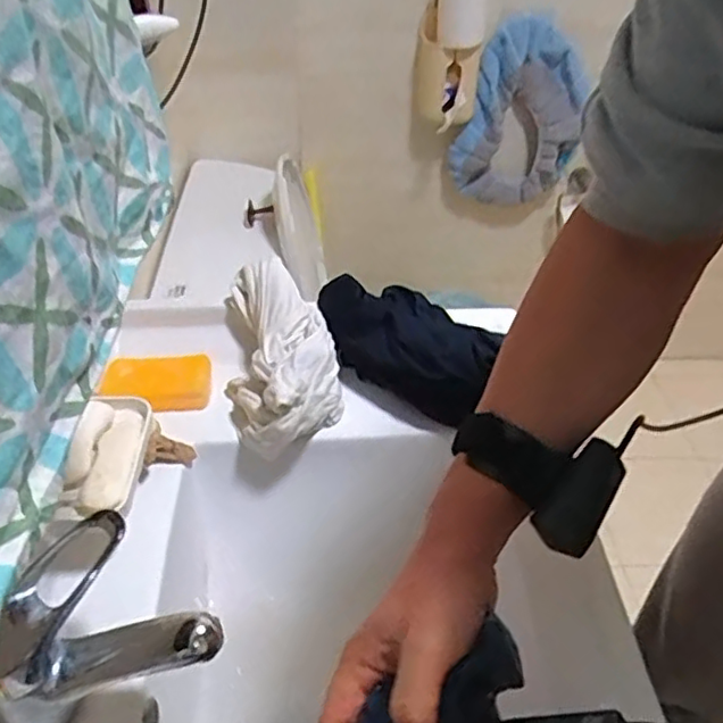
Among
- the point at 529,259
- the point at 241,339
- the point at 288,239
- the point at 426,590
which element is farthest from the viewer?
the point at 529,259

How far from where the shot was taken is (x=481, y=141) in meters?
1.452

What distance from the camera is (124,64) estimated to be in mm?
317

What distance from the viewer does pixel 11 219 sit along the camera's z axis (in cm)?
21.1

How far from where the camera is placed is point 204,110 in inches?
46.20

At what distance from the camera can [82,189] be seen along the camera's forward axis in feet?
0.885

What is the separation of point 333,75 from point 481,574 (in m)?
1.185

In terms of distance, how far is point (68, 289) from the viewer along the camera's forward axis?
9.58 inches

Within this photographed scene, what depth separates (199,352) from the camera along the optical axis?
69.9 centimetres

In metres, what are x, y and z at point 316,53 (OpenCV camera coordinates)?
(-0.086, -0.587, 1.299)

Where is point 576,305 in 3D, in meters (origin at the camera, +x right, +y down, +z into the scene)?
(0.138, -0.036, 0.436)

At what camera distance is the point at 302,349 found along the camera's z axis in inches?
25.04

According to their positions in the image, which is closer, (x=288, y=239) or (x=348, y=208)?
(x=288, y=239)

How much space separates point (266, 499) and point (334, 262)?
1.012 meters

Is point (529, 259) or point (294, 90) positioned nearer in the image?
point (294, 90)

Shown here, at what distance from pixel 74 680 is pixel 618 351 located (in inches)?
15.50

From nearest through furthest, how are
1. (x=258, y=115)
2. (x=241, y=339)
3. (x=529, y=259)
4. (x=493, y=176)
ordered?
1. (x=241, y=339)
2. (x=258, y=115)
3. (x=493, y=176)
4. (x=529, y=259)

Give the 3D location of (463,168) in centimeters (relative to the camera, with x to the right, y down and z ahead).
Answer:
(22.2, -42.0, 148.4)

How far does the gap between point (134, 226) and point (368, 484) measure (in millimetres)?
437

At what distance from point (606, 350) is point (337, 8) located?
3.604ft

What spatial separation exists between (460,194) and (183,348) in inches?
40.05

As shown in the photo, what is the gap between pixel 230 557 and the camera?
64.2 centimetres

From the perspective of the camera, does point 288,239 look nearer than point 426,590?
No
